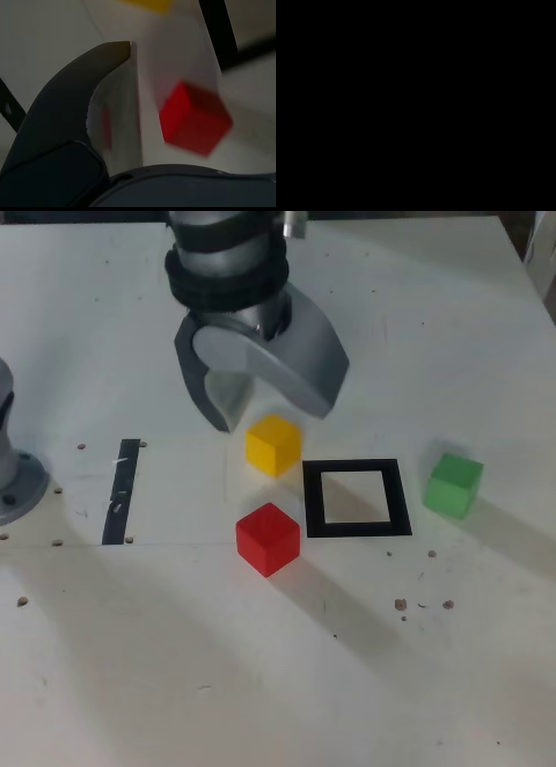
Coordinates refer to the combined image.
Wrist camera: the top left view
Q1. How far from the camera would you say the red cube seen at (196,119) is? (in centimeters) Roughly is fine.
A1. 24

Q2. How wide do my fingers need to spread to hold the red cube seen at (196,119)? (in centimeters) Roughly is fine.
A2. 6

